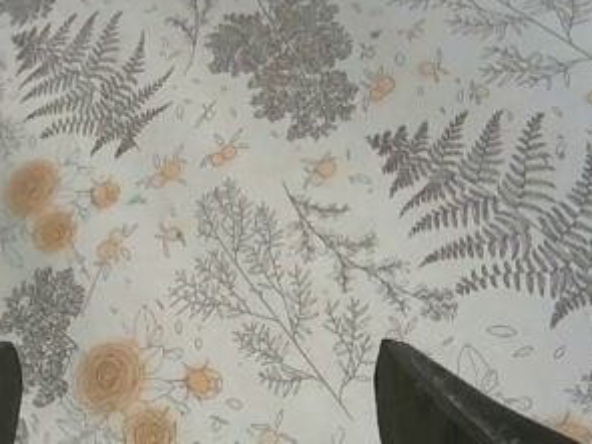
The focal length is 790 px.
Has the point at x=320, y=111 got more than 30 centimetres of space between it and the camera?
Yes.

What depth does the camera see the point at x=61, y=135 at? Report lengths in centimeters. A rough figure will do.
51

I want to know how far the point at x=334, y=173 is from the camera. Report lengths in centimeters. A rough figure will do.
44

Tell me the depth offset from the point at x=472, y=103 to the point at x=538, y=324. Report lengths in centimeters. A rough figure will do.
-6

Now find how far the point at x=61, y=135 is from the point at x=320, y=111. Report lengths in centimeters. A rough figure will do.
17

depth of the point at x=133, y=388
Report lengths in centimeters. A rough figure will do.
41

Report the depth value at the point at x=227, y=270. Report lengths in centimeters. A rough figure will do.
43

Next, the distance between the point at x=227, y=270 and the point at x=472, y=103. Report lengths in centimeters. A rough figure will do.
16

